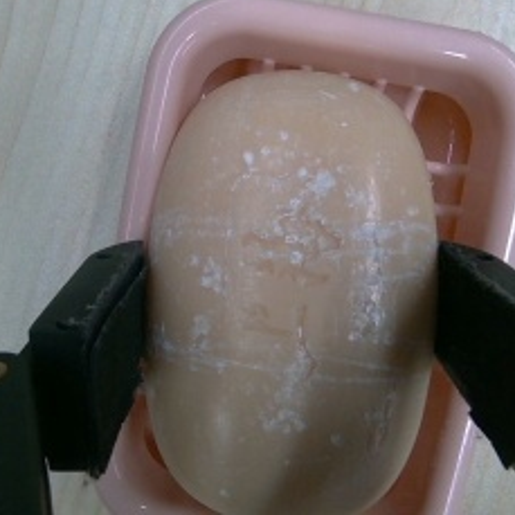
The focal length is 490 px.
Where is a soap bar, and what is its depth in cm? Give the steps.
Pixel: (293, 232)
Edge pixels: (150, 288), (435, 298)
Apparent span = √((435 - 150)² + (298 - 288)²) = 285 px
True span ≈ 5.0 cm
Depth = focal length × true span / apparent span = 490 × 5.0 / 285 = 8.6 cm
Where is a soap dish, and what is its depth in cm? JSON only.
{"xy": [457, 84], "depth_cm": 10.9}
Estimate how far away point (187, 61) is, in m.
0.108
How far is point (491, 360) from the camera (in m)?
0.076
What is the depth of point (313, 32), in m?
0.108
